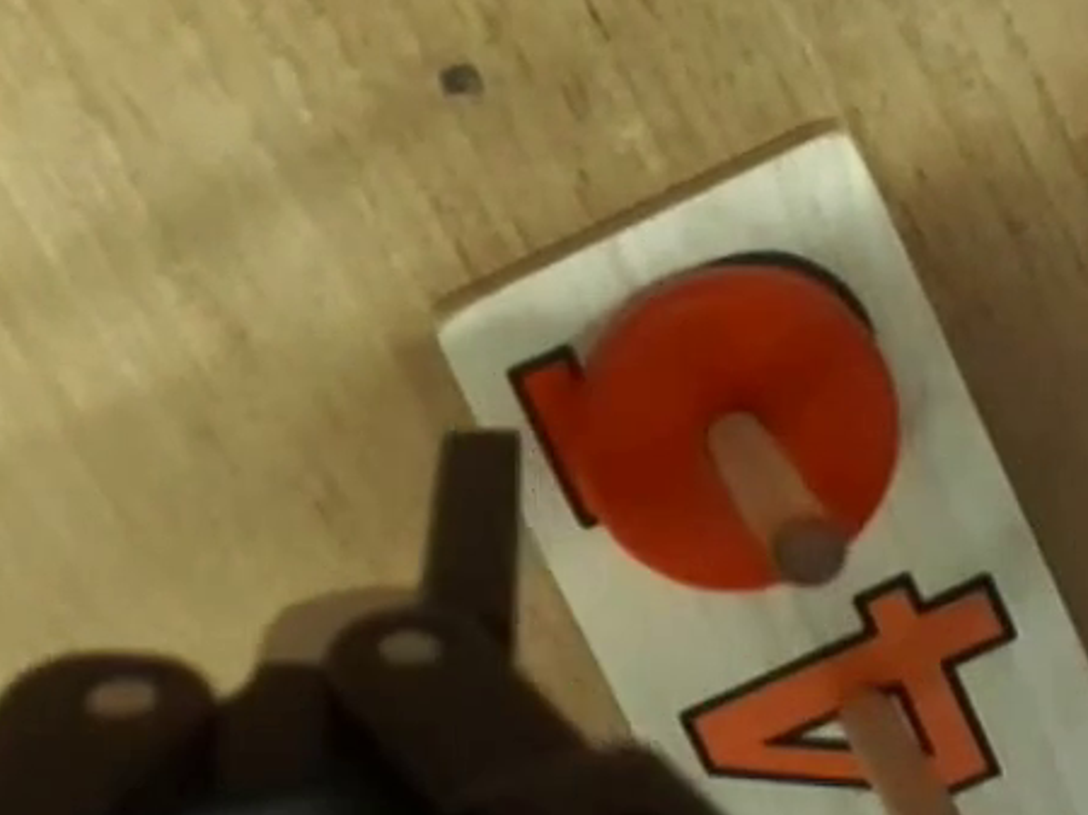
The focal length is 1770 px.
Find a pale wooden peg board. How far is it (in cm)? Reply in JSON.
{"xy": [690, 642], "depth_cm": 22.3}
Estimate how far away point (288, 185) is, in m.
0.214
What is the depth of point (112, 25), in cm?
21.0
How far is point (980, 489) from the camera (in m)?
0.220
